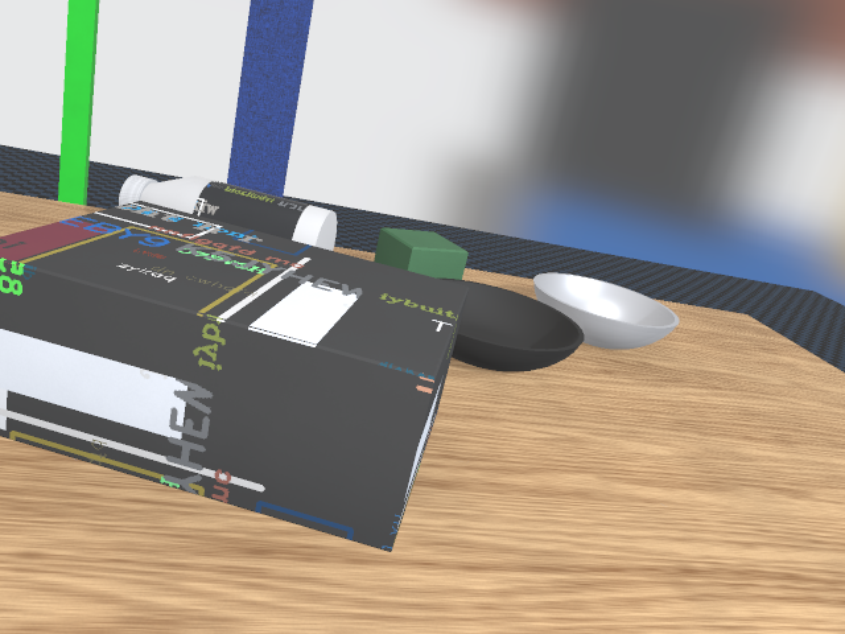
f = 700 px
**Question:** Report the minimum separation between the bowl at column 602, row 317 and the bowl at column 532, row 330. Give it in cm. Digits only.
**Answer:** 1.1

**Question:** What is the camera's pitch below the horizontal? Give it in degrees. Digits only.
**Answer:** 19

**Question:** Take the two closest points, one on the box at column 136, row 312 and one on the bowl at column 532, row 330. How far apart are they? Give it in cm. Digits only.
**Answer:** 4.1

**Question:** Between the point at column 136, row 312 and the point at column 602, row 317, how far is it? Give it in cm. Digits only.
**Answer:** 29.6

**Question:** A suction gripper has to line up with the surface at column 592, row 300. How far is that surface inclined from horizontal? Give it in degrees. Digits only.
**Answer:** 50

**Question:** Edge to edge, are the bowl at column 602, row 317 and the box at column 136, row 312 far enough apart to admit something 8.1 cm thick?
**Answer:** Yes

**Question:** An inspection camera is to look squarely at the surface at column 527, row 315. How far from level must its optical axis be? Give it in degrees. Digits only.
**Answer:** 36

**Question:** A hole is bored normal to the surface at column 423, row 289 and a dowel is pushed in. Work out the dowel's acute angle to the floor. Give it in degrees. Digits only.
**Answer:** 90

